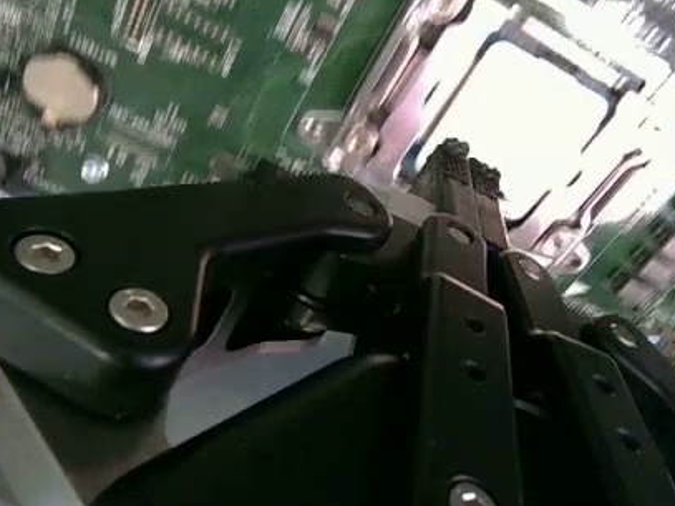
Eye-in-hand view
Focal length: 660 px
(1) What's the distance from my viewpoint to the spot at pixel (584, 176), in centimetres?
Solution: 18.4 centimetres.
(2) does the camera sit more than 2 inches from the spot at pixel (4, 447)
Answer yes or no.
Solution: Yes.
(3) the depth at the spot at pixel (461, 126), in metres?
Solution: 0.178 metres.
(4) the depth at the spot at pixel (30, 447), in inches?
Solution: 2.8 inches.
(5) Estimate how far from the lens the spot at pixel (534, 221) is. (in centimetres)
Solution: 19.4 centimetres.
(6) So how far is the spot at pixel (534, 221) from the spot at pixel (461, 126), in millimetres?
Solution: 39 millimetres.
